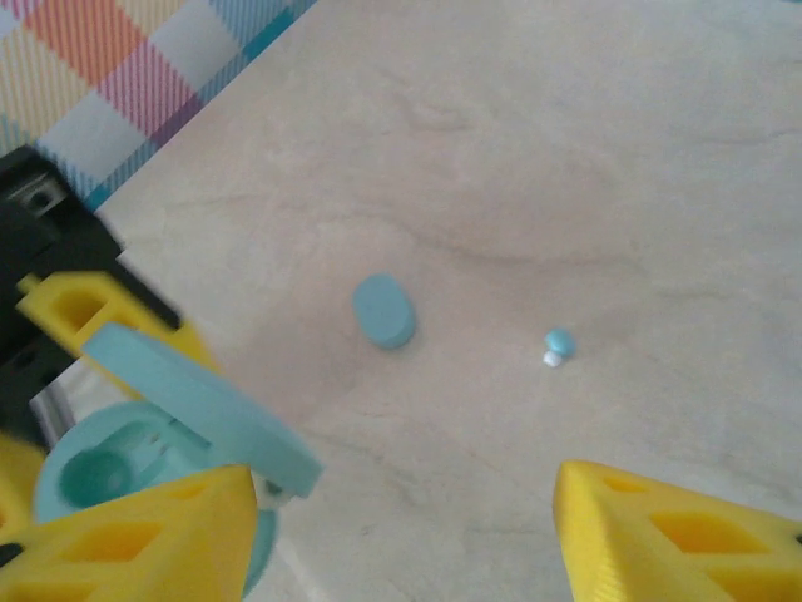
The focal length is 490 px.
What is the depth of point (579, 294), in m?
0.36
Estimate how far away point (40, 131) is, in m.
0.57
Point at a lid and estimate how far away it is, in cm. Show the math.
Pixel: (243, 433)
Endpoints: (96, 332), (310, 489)
Size in the image = √((310 − 96)² + (489 − 332)²) = 265 px
Actual size ≈ 5.8 cm
Depth = focal length × actual size ÷ size in the image = 490 × 5.8 ÷ 265 = 10.7 cm
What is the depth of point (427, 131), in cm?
47.8
